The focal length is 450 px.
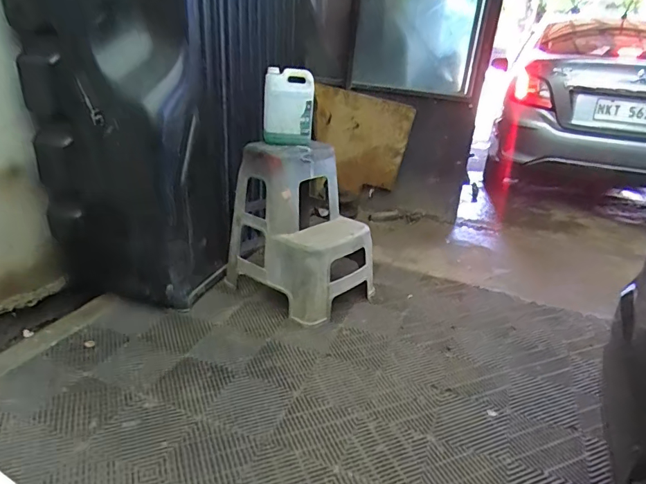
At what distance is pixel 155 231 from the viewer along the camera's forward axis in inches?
71.63

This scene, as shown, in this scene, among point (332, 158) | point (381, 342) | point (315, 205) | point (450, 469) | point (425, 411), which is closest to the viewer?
point (450, 469)

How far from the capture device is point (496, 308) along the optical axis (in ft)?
6.44

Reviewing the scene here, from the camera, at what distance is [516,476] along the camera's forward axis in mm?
1165

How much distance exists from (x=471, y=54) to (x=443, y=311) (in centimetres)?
158.2

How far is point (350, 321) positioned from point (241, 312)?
0.44m

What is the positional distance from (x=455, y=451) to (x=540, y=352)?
665 millimetres

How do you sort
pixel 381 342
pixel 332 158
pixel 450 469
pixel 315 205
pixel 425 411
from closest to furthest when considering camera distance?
1. pixel 450 469
2. pixel 425 411
3. pixel 381 342
4. pixel 332 158
5. pixel 315 205

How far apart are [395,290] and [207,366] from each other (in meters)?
0.93

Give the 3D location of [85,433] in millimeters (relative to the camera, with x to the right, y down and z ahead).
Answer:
(-626, 505, 1209)

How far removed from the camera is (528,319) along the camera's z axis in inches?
74.50

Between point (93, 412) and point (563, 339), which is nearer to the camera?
point (93, 412)

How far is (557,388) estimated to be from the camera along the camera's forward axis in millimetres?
1511

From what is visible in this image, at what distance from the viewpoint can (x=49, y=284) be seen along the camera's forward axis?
182.2 cm

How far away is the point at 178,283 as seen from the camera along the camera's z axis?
5.847 feet

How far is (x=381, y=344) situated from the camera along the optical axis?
64.64 inches

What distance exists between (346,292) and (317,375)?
414 mm

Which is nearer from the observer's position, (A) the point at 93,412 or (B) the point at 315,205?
(A) the point at 93,412

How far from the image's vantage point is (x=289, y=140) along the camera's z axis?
73.58 inches

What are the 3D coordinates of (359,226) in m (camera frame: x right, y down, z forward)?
(0.155, -0.065, 1.903)

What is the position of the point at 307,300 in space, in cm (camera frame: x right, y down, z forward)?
(-5.8, 22.4, 174.4)

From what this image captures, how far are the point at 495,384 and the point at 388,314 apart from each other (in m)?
0.50

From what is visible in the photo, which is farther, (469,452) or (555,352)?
(555,352)
